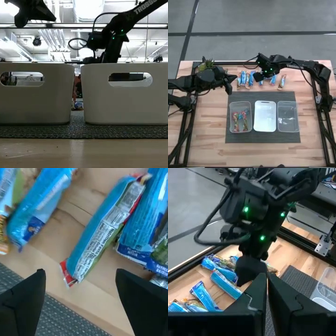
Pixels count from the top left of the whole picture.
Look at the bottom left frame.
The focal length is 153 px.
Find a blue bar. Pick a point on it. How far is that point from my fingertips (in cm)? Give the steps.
Where the fingertips would meet: pixel (84, 277), depth ≈ 10.9 cm
Blue bar: pixel (96, 244), depth ≈ 15.1 cm
Forward = object depth - fingertip depth = 15.1 - 10.9 = 4.2 cm
Right of the fingertips ≈ 1.6 cm
Down from the fingertips ≈ -2.5 cm
Distance = sqrt(forward^2 + right^2 + down^2) = sqrt(4.2^2 + 1.6^2 + (-2.5)^2) = 5.1 cm
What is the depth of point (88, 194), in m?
0.17
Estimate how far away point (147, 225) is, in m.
0.14
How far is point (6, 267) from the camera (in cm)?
20.3
